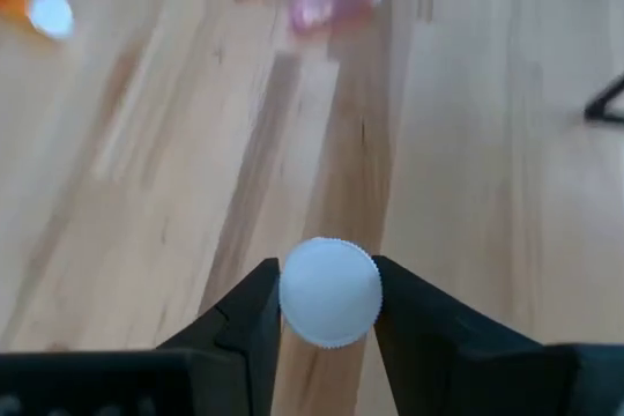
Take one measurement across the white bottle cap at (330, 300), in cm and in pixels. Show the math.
Actual span ≈ 2.6 cm
Opposite edges: (330, 238), (330, 348)
Span in pixels = 348 − 238 = 110 px
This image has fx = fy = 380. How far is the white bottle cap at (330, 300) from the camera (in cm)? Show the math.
Depth = focal length × actual span ÷ span in pixels = 380 × 2.6 ÷ 110 = 9.0 cm
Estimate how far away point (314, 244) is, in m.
0.095
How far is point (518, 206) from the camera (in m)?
0.214
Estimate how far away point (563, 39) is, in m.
0.254
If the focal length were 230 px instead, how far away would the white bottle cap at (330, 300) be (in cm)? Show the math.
Depth = focal length × actual span ÷ span in pixels = 230 × 2.6 ÷ 110 = 5.4 cm
